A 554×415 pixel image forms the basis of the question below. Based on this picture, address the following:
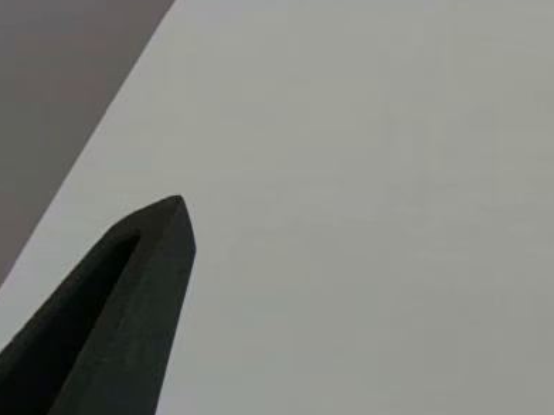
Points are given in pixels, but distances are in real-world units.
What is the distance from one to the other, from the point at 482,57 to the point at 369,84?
0.08 meters

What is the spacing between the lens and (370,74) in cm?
59.6

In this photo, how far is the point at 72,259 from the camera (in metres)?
0.48

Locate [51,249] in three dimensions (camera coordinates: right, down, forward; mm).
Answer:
(-109, 22, 494)

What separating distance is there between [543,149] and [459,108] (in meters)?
0.07

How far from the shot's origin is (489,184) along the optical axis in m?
0.48

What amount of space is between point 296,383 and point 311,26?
33.8cm

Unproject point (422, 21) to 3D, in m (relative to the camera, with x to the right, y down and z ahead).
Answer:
(0.104, -0.131, 0.646)

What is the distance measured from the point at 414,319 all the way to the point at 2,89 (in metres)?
0.59

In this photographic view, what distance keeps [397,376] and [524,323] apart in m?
0.06

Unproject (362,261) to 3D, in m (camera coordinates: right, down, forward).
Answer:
(0.043, 0.026, 0.450)

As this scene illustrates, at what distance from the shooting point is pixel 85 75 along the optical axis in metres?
0.86

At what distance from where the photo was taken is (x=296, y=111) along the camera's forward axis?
1.877 ft

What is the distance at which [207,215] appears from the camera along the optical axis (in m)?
0.50

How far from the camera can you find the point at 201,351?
16.46 inches

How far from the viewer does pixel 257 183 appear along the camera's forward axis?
0.52 m

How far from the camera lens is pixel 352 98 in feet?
1.89
